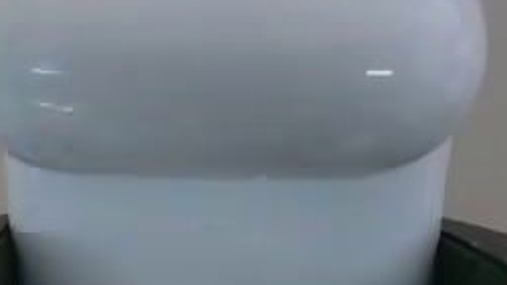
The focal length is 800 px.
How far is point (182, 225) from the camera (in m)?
0.086
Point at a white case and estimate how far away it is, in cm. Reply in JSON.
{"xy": [219, 172], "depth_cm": 8.2}
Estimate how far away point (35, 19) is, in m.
0.076
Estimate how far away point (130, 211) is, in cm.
8.7
